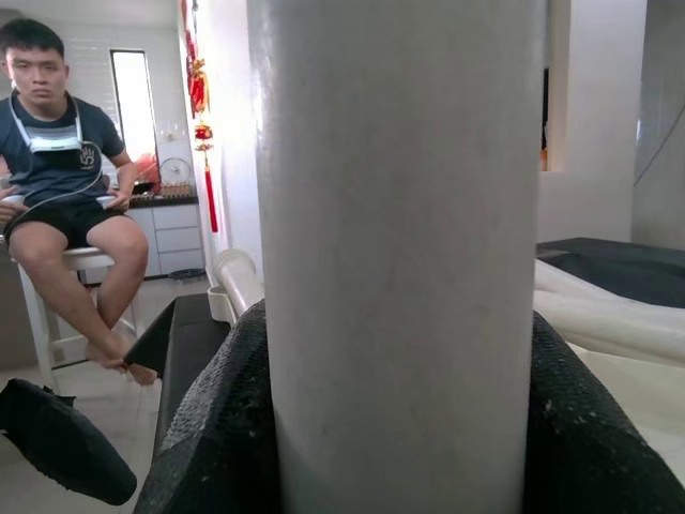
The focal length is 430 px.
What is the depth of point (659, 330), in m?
0.295
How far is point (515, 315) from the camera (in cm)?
5.6
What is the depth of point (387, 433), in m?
0.054
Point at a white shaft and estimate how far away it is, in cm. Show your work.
Location: (424, 395)
Edge pixels: (265, 257), (532, 257)
Size in the image = 532 - 265 = 267 px
True size ~ 3.6 cm
Distance from the camera = focal length * true size / size in the image = 430 * 3.6 / 267 = 5.8 cm
